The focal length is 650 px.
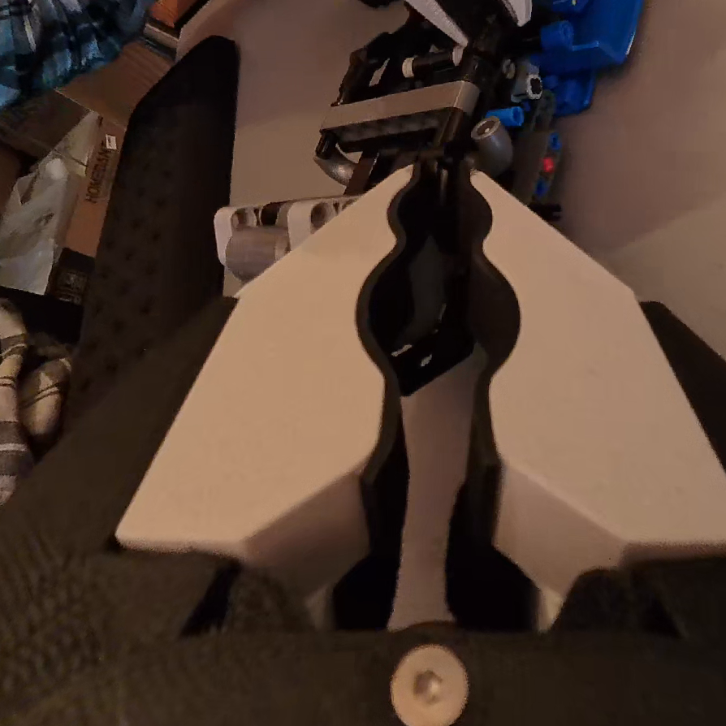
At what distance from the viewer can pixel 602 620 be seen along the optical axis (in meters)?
0.060

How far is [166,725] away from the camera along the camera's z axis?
0.055 m

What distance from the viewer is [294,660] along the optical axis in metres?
0.057

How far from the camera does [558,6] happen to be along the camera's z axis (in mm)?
171

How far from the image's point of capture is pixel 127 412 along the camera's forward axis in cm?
8.3

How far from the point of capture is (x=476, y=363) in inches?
7.76

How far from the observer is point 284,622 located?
6.3cm

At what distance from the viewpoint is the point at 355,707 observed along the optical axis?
0.179ft

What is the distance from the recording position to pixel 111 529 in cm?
7.2
